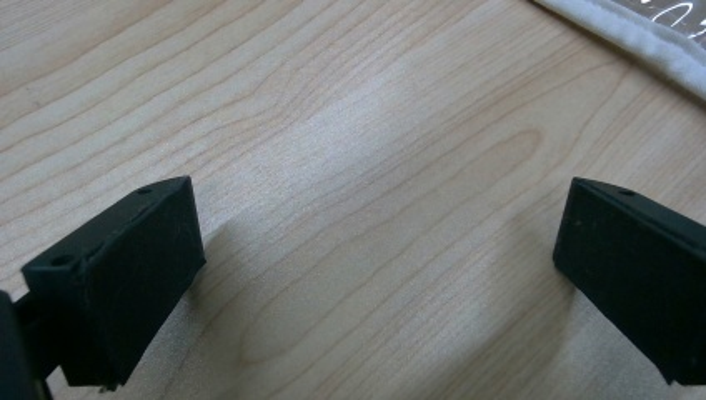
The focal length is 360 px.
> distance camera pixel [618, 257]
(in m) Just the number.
0.067
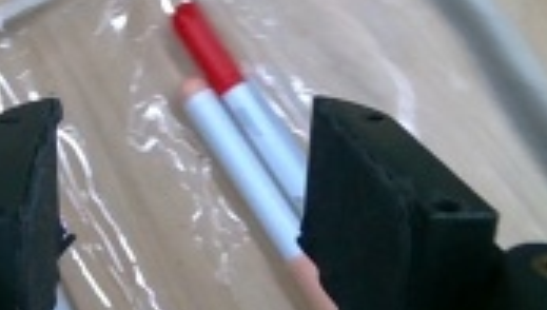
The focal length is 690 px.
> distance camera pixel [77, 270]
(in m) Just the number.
0.285
